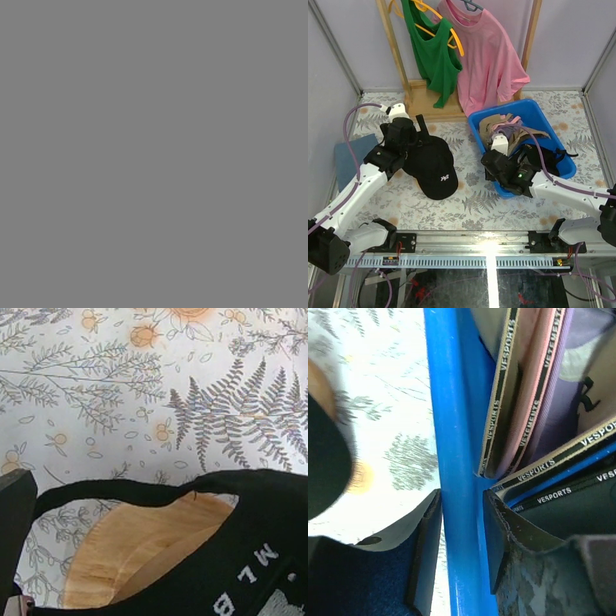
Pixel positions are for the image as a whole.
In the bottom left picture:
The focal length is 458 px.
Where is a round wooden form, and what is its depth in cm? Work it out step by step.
Pixel: (138, 547)
Opposite edges: (63, 600), (200, 493)
Size in pixels = √((200 - 63)² + (600 - 493)²) = 174 px
Physical size ≈ 12.0 cm
Distance from the camera = focal length · physical size / size in pixels = 458 · 12.0 / 174 = 31.6 cm
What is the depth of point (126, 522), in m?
0.321
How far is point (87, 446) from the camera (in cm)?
34.8
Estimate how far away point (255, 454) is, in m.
0.371
